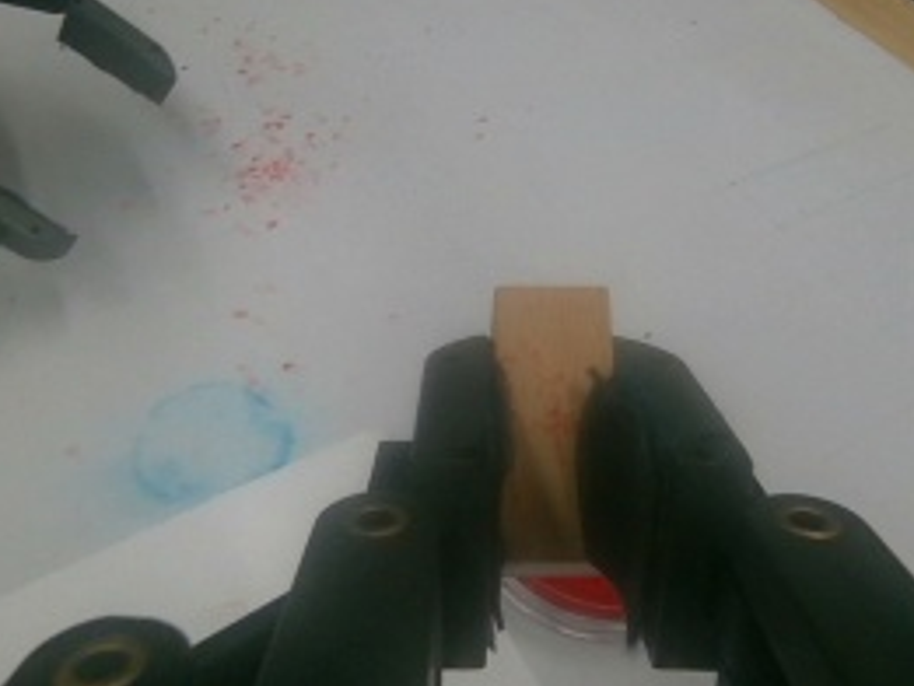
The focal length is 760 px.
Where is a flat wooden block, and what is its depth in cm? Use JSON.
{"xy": [551, 397], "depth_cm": 10.0}
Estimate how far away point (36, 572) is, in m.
0.212
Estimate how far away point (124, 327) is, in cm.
26.3
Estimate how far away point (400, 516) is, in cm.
7.2
